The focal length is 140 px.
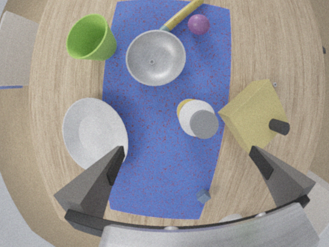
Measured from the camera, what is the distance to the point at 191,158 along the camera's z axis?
288 millimetres

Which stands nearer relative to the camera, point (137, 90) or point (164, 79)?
point (164, 79)

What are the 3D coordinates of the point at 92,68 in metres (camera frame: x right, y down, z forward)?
(-0.159, -0.122, 0.260)

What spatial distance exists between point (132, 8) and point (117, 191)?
1.468 feet

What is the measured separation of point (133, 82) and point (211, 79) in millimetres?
156

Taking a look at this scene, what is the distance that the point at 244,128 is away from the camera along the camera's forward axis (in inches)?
8.29

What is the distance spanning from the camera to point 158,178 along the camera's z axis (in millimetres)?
302

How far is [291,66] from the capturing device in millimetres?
231

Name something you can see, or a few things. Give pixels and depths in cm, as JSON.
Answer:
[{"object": "cube", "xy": [203, 196], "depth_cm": 28.0}, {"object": "cylinder", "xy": [279, 126], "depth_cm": 17.5}, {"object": "bottle", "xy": [199, 120], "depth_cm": 13.9}, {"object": "plate", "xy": [92, 131], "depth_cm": 28.2}, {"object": "ball", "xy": [198, 24], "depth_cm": 19.6}, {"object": "bowl", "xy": [158, 51], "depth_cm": 24.4}]

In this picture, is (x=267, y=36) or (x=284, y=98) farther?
(x=284, y=98)

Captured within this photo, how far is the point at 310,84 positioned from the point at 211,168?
39.7 cm

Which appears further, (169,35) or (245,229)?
(169,35)

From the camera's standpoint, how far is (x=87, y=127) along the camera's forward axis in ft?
0.921

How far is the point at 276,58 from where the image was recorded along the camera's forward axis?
0.763ft

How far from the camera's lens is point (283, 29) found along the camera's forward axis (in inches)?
8.30

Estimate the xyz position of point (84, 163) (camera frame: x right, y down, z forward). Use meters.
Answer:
(-0.191, 0.095, 0.284)

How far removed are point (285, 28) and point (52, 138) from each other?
724 millimetres

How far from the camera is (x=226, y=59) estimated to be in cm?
24.3
